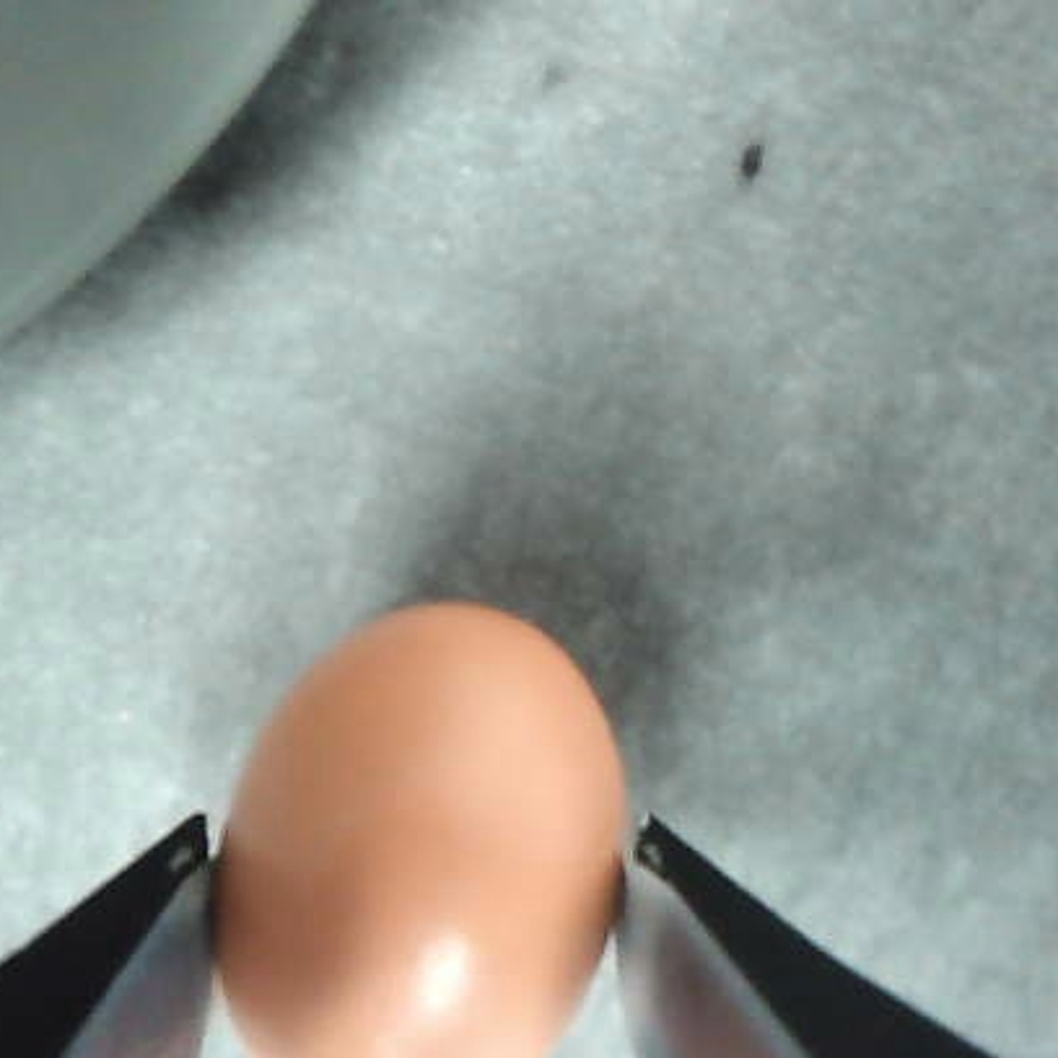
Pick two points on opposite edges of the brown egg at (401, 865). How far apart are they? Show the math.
Real size ≈ 3.9 cm
Edge pixels: (235, 803), (601, 941)
Apparent size = √((601 - 235)² + (941 - 803)²) = 391 px
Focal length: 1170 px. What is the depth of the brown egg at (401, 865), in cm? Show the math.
Distance from the camera = focal length × real size / apparent size = 1170 × 3.9 / 391 = 11.7 cm
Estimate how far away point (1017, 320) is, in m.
0.132
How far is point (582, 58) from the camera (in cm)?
13.5
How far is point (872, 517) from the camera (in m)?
0.137
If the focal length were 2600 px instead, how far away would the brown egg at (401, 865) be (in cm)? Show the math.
Distance from the camera = focal length × real size / apparent size = 2600 × 3.9 / 391 = 25.9 cm
